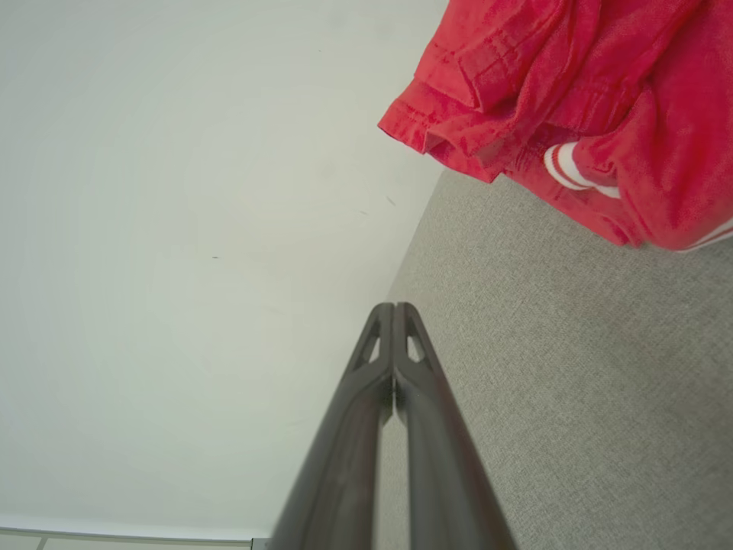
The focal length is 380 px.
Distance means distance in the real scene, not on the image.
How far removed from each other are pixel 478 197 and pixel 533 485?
0.199 meters

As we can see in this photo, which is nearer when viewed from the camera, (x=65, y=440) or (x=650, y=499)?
(x=650, y=499)

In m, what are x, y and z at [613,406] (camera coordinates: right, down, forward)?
(0.100, 0.053, 0.141)

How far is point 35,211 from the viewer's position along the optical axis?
557 mm

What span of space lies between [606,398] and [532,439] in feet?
0.152

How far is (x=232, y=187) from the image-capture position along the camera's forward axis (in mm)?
563

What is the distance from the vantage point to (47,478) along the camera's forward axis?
0.800m

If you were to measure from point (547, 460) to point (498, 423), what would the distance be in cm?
3.7

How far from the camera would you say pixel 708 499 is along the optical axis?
4.07 inches

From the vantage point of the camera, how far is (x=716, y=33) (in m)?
0.104

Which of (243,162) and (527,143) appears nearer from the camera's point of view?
(527,143)

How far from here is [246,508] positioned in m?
1.000

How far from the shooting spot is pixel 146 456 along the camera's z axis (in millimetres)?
864

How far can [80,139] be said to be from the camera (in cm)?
51.3

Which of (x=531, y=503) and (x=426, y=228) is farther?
(x=426, y=228)

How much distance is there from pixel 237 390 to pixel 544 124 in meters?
0.772

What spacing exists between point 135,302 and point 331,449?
2.296 feet

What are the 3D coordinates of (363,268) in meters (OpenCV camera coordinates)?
(-0.004, -0.010, 0.646)

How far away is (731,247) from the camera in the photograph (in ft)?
0.368

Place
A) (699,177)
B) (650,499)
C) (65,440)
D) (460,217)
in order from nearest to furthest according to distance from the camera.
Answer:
(699,177), (650,499), (460,217), (65,440)

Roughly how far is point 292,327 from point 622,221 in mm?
620

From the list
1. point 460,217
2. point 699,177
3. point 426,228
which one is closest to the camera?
point 699,177

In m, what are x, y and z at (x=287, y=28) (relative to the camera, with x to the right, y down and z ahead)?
(-0.096, -0.302, 0.464)
